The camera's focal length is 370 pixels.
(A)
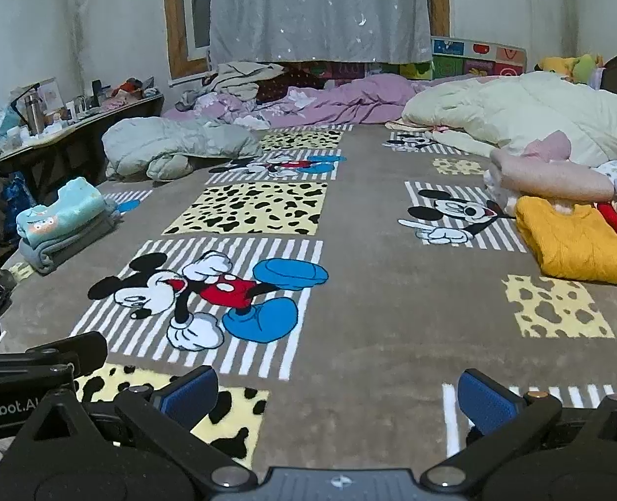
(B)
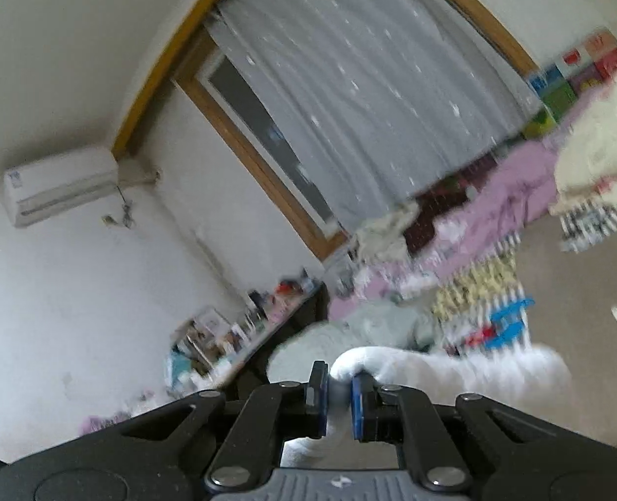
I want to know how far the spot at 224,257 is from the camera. 2.53 m
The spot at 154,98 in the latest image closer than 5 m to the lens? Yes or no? yes
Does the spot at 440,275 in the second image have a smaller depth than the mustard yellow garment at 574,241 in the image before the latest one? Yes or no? no
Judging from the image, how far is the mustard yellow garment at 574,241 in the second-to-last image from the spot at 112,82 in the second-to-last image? 2.54 m
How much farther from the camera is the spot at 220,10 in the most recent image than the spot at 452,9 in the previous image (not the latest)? 0.28 m
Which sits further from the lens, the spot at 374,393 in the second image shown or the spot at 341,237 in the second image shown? the spot at 341,237 in the second image shown
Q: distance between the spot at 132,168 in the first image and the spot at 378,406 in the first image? 0.99 m
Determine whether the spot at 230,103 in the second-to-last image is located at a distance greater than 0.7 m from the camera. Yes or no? yes
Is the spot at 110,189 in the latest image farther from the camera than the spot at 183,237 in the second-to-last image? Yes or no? yes
